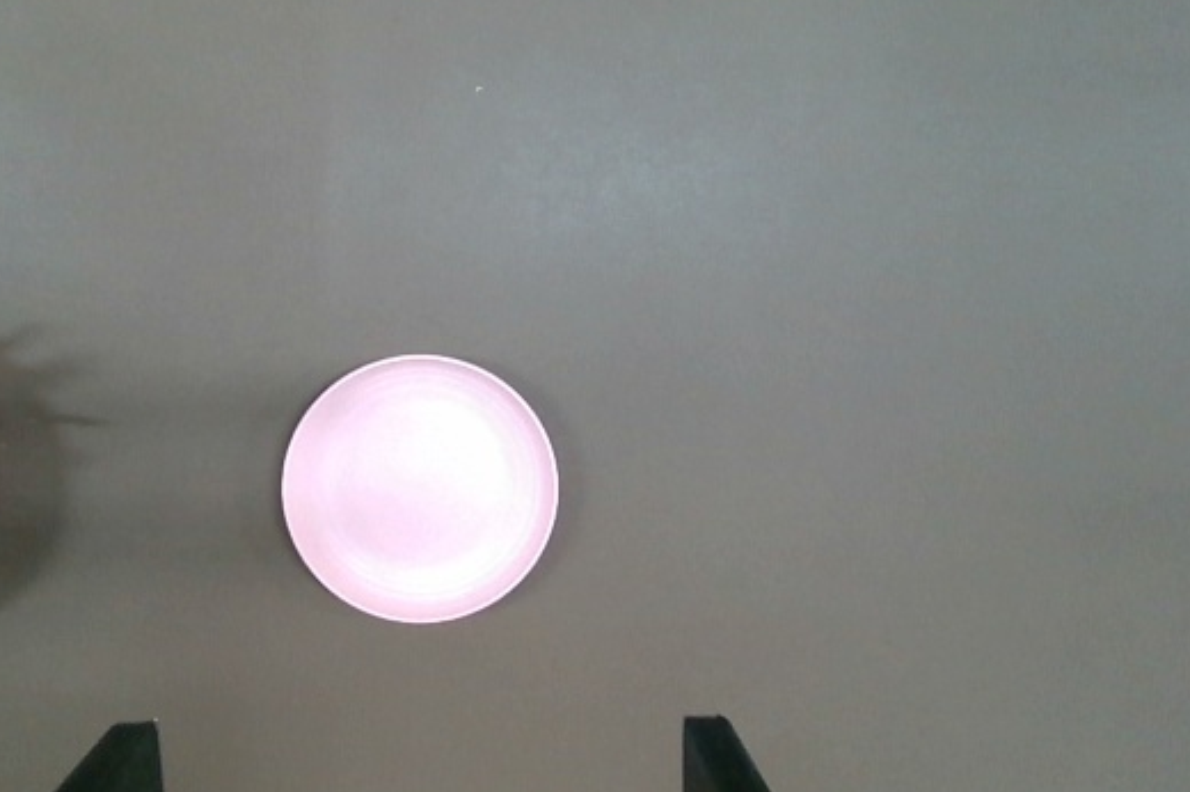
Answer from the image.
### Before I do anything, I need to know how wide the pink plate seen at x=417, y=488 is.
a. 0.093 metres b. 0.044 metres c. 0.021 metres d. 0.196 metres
d. 0.196 metres

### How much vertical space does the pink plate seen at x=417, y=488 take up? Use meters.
0.018 metres

